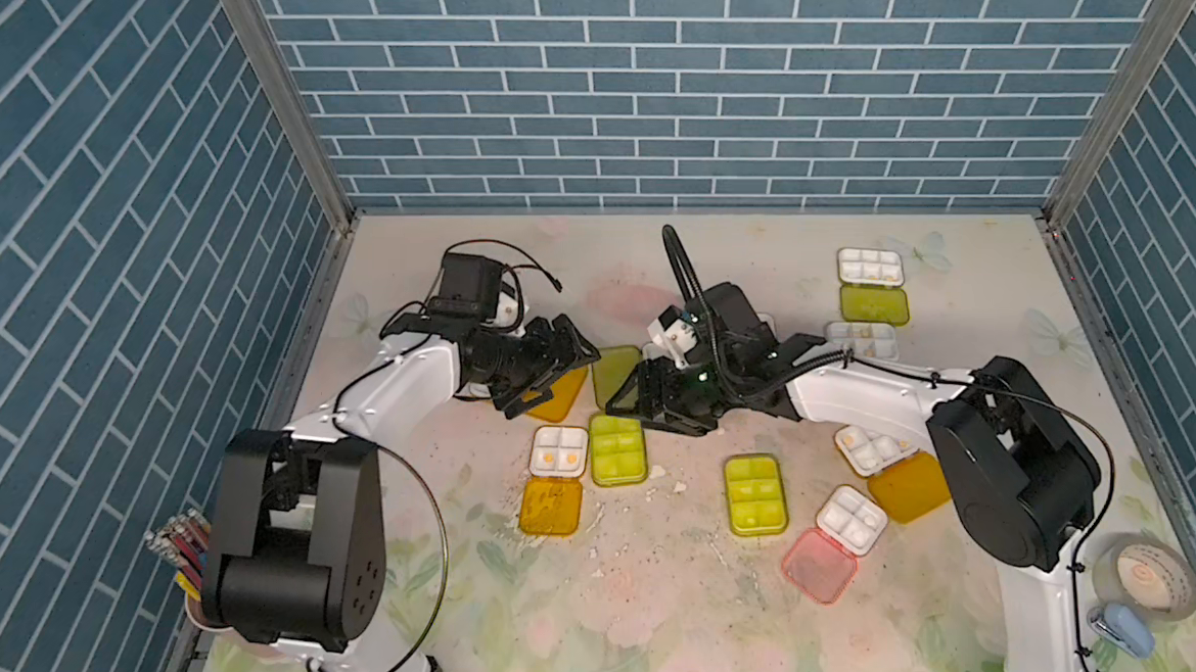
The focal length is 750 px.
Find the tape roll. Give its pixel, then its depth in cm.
(1146, 572), 87.2 cm
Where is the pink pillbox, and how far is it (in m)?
(852, 522), 0.898 m
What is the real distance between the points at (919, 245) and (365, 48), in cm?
87.3
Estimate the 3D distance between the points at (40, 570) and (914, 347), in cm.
100.6
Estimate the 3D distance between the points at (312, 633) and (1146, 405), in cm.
107.4
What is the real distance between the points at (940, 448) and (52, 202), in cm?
79.2
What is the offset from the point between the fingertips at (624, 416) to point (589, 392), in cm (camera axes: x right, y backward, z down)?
-5.3, -10.1, -1.3
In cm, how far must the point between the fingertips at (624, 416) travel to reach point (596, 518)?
12.7
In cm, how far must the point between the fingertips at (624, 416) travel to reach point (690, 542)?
16.8
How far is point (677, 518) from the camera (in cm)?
91.4
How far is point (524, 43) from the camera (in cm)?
103.3
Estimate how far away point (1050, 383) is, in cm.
104.3
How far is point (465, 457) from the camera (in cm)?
95.6
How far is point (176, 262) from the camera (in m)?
0.854
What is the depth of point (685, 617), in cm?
83.7
